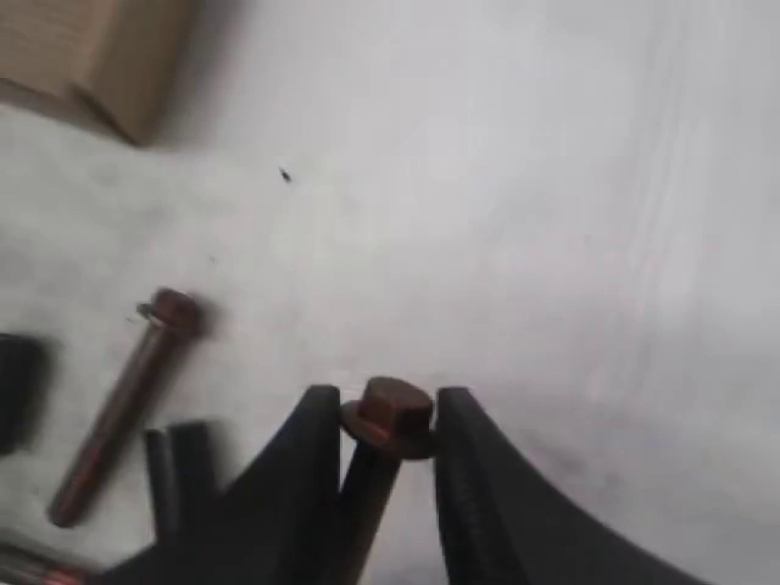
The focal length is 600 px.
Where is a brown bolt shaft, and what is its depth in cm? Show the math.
Position in the image: (174, 316)
Edge pixels: (48, 513), (183, 294)
Size in the image = √((183 − 48)² + (513 − 294)²) = 257 px
True size ≈ 7.7 cm
Distance from the camera = focal length × true size ÷ size in the image = 600 × 7.7 ÷ 257 = 18.0 cm
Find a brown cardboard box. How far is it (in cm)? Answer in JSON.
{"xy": [93, 60], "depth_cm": 16.8}
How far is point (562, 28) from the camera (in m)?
0.21
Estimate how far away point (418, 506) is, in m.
0.19
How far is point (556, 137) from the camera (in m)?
0.21
